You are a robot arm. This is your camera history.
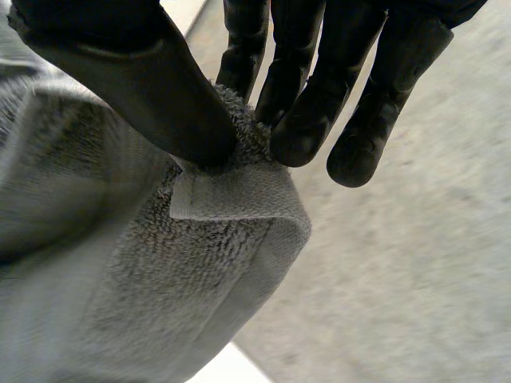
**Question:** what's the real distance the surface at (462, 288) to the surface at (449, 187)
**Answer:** Straight line: 19 centimeters.

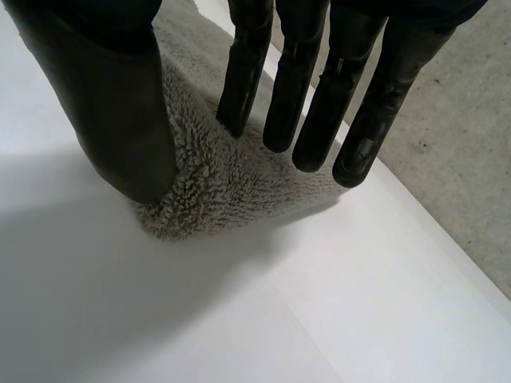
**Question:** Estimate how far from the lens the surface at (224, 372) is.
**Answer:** It's about 11 centimeters away.

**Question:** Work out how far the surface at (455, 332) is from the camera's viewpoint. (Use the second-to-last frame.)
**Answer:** Roughly 58 centimeters from the viewpoint.

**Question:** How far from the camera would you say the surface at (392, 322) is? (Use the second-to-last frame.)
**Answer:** 62 centimeters or so.

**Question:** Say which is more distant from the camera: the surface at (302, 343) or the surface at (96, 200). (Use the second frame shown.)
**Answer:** the surface at (302, 343)

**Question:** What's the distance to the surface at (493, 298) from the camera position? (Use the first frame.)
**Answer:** 56 centimeters.

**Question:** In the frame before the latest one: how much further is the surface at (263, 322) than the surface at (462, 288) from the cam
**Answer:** Just about 15 centimeters.

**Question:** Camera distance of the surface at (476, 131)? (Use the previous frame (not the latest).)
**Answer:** I'd say 62 centimeters.

